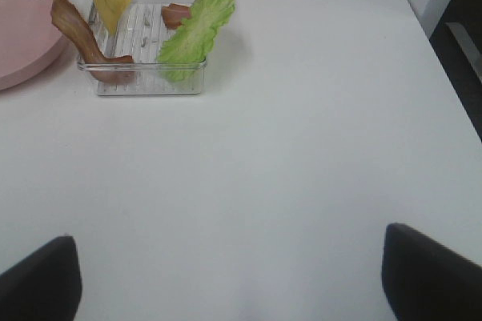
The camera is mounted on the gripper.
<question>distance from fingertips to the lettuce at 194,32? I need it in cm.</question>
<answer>36.1</answer>
